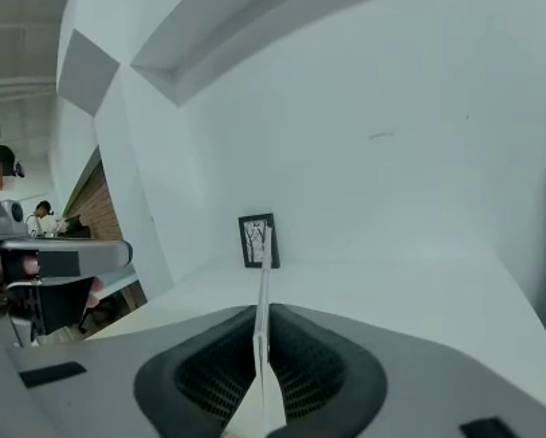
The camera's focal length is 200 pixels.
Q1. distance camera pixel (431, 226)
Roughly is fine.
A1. Approx. 37 centimeters

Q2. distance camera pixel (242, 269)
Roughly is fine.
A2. Approx. 60 centimeters

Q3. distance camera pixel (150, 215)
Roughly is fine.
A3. Approx. 55 centimeters

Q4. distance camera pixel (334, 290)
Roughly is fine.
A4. Approx. 40 centimeters

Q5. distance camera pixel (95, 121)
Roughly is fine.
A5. Approx. 67 centimeters

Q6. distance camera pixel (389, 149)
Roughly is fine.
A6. Approx. 37 centimeters

